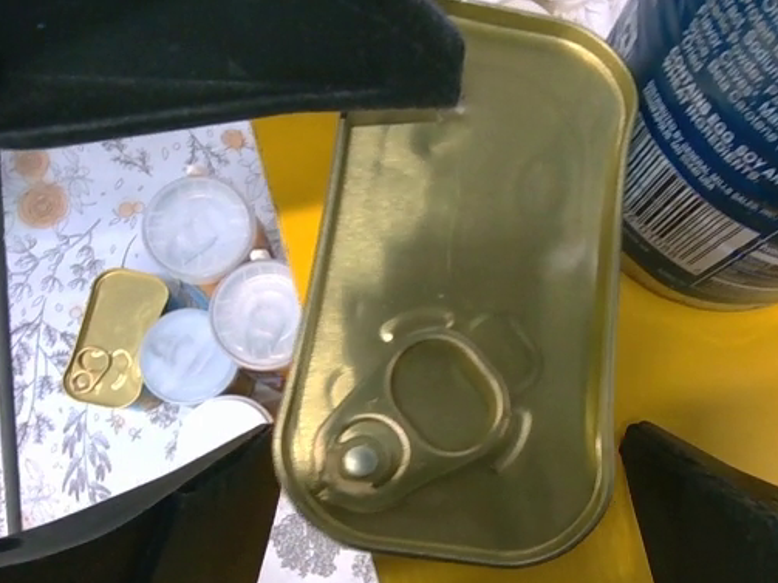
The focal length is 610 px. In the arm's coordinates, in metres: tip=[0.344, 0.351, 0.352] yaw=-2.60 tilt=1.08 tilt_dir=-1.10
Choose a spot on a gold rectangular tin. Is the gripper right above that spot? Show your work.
Gold rectangular tin: at (444, 430)
Where the gripper would land: (456, 435)
Error right in the image ≈ -0.008 m
Error up in the image ≈ -0.003 m
Image right, in the arm's axes = (cos(yaw), sin(yaw)) = (cos(-2.60), sin(-2.60)) = (-0.857, -0.516)
Image up, in the arm's axes = (-sin(yaw), cos(yaw)) = (0.516, -0.857)
Move = error right × image right + error up × image up = -0.008 × (-0.857, -0.516) + (-0.003) × (0.516, -0.857) = (0.005, 0.007) m
New position = tip + move = (0.344, 0.351) + (0.005, 0.007) = (0.349, 0.358) m
Length of the move = √(0.005² + 0.007²) = 0.009 m
Lined up (within 0.02 m)? 0.009 < 0.02, so yes
